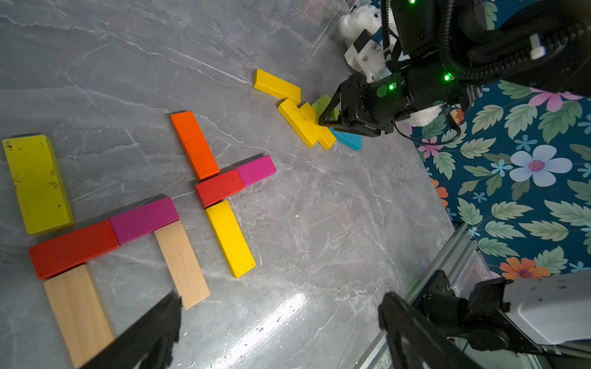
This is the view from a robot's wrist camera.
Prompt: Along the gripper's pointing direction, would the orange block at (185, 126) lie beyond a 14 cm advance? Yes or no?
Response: Yes

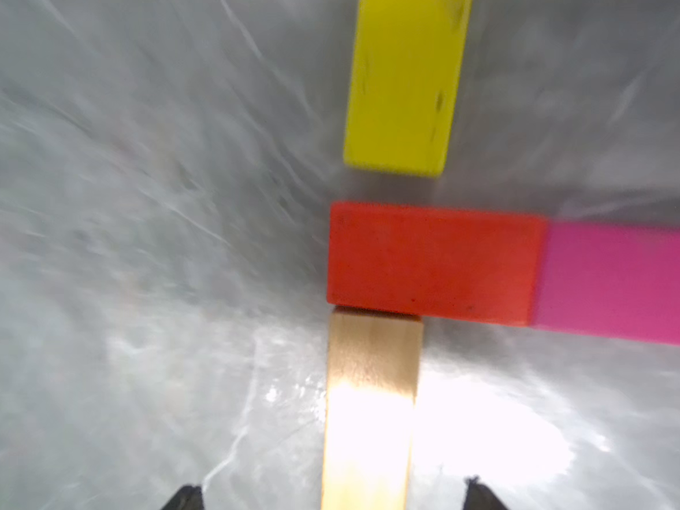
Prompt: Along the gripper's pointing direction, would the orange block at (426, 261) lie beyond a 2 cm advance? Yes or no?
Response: Yes

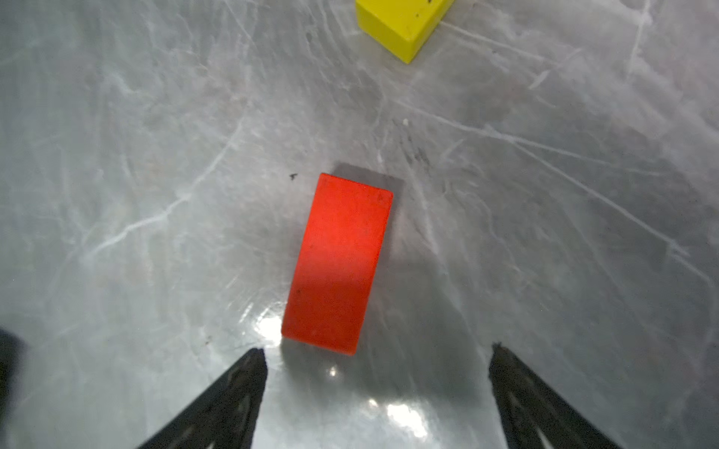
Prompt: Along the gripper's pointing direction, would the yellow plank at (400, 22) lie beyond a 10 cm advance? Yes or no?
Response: No

